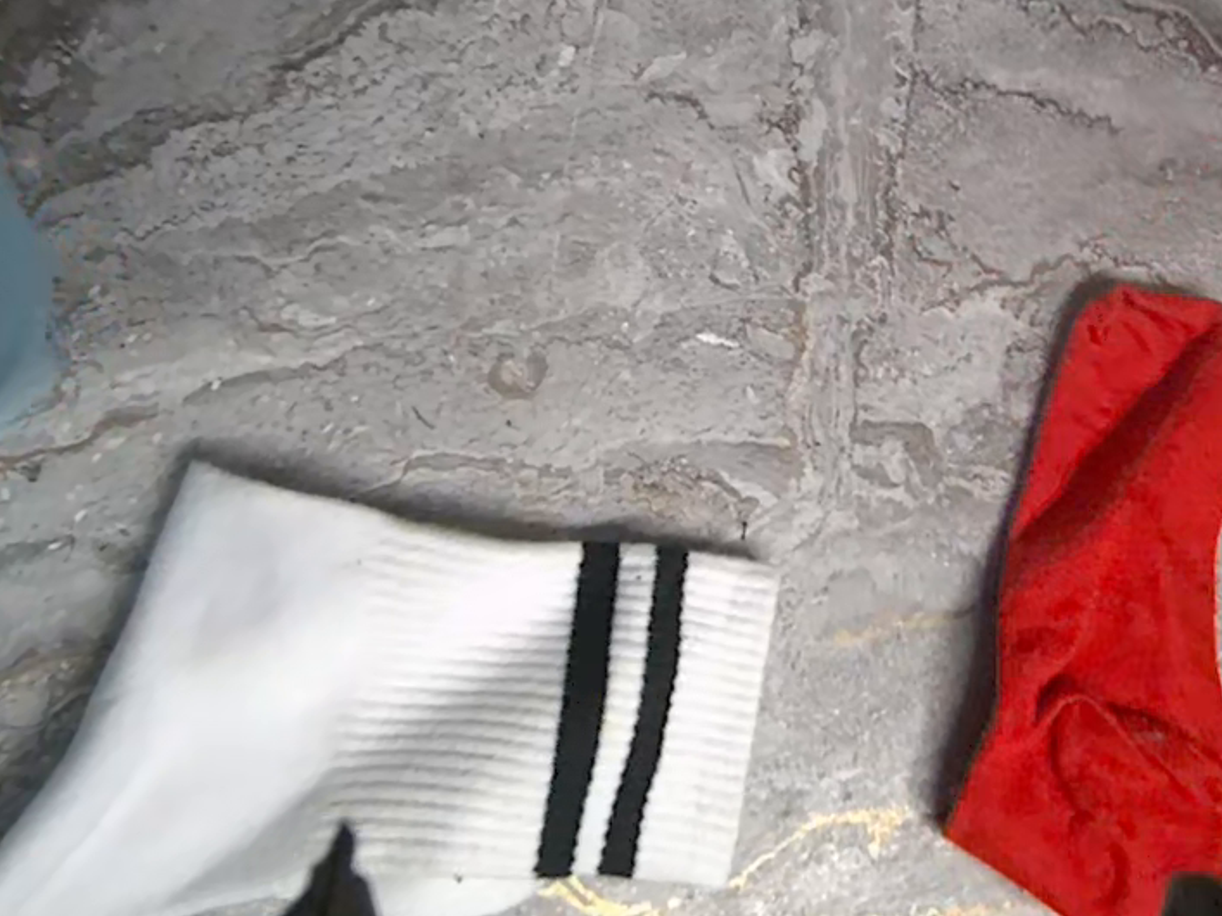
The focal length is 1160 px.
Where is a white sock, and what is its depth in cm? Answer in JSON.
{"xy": [436, 687], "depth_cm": 25.9}
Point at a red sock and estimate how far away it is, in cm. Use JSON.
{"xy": [1115, 759], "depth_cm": 30.6}
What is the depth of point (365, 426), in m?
0.271
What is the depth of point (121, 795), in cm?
22.9
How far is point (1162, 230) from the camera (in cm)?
36.6
